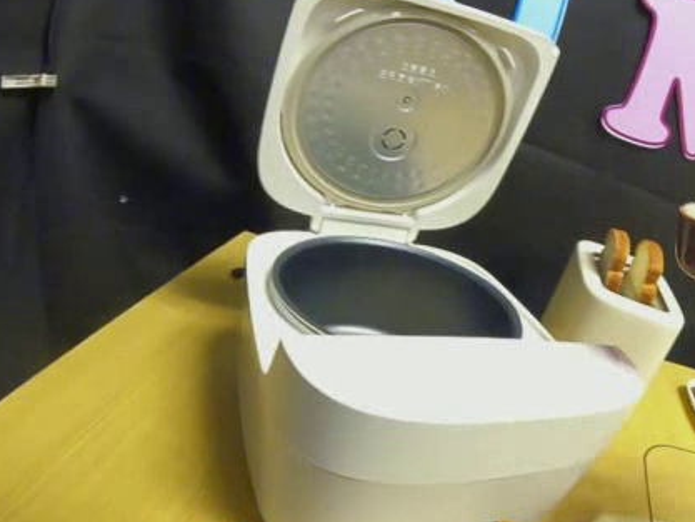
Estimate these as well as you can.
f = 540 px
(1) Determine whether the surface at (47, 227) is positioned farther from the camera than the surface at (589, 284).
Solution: yes
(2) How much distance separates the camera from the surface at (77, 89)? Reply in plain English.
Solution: The camera is 30.1 in from the surface at (77, 89).
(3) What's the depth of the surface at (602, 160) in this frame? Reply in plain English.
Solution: I'd estimate 28.5 in.
